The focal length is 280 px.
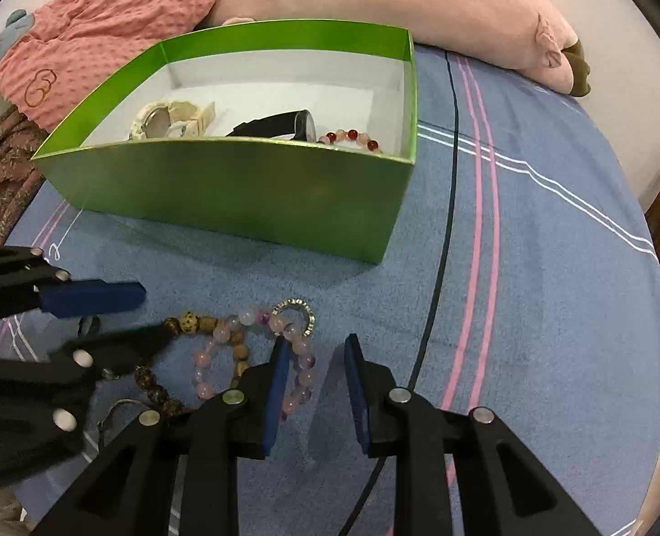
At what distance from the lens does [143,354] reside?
10.2cm

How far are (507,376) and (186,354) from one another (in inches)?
6.77

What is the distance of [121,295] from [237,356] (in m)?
0.070

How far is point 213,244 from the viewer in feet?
0.508

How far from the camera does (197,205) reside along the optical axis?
5.33 inches

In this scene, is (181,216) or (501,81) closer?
(181,216)

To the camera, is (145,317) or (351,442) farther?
(145,317)

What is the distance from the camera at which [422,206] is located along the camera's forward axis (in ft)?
0.557

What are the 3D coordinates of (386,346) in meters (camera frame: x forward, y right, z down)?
(0.130, 0.028, 0.038)

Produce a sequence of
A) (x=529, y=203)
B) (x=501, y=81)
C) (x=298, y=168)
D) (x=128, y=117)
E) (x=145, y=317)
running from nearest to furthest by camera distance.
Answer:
(x=298, y=168) → (x=145, y=317) → (x=529, y=203) → (x=128, y=117) → (x=501, y=81)

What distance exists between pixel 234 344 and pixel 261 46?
275 millimetres

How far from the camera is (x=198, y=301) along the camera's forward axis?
0.139m

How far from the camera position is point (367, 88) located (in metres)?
0.233

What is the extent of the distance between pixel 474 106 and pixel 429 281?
22.9cm

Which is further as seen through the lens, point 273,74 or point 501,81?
point 501,81

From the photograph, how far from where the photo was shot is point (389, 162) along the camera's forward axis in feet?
0.287

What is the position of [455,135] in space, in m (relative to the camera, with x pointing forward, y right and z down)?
(0.208, 0.111, -0.117)

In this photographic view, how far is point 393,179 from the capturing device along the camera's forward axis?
93 mm

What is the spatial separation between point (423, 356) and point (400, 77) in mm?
244

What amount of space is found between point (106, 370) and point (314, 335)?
97mm

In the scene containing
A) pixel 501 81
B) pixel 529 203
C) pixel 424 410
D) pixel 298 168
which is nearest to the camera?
pixel 424 410

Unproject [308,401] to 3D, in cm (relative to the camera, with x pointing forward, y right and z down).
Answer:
(11.8, -0.9, 6.2)

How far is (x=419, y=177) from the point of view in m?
0.181
